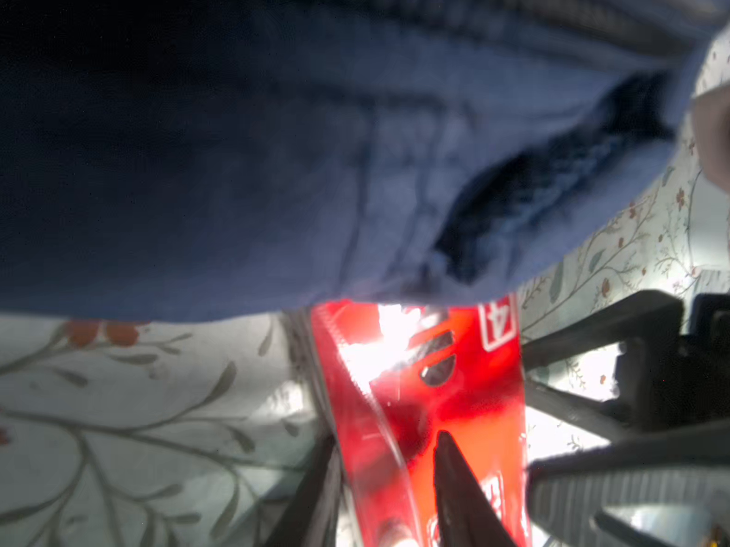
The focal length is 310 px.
Looking at this photo, is the surface at (166,475) or the surface at (701,255) farther from where the picture was taken?
surface at (701,255)
Looking at this photo, is the surface at (680,310) or the surface at (308,426) farther from where the picture was taken?
surface at (680,310)
Looking at this photo, is the surface at (684,176) or the surface at (50,351) farther from where the picture was taken?
surface at (684,176)
Quick one: depth of the surface at (70,406) in centimetres? Roughly is fine. Just the number.
7
